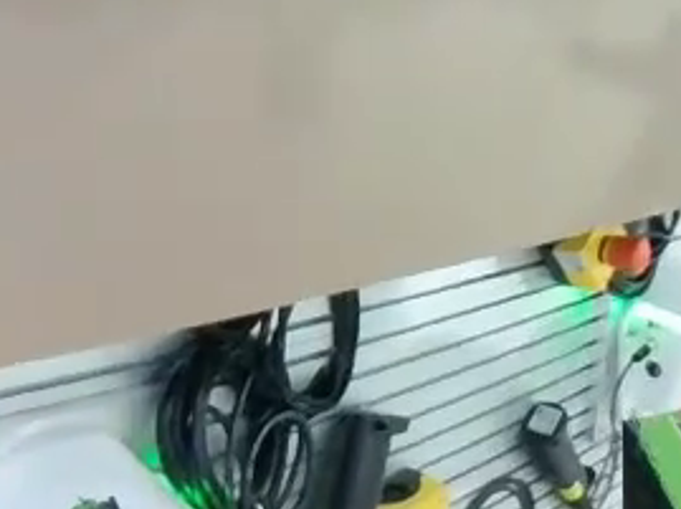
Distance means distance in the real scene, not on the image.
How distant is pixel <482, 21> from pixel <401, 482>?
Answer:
46.3 cm
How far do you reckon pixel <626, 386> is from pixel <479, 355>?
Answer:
I get 32.0 cm.
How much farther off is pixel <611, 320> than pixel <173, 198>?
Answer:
64.8 cm behind.
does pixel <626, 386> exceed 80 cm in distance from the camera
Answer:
yes
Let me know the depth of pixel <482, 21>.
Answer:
About 59.1 cm.
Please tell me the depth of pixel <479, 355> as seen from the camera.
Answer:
It's roughly 92.4 cm from the lens.
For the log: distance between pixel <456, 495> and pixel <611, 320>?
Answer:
31.3 cm or so.
